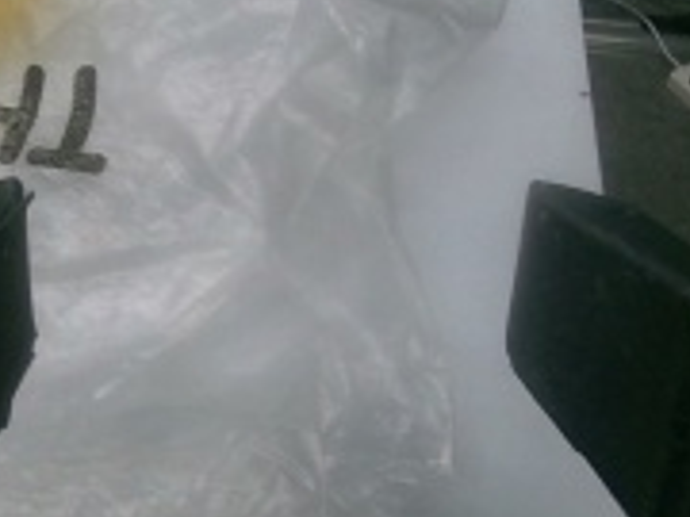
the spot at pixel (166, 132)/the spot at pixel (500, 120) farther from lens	The spot at pixel (500, 120)
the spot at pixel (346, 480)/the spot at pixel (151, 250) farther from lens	The spot at pixel (151, 250)
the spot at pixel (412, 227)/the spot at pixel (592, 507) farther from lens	The spot at pixel (412, 227)
